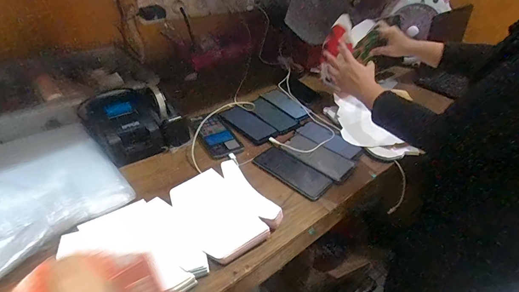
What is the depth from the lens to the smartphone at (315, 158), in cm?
73.7
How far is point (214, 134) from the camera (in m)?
0.752
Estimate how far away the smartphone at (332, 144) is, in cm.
78.3
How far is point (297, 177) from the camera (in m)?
0.681
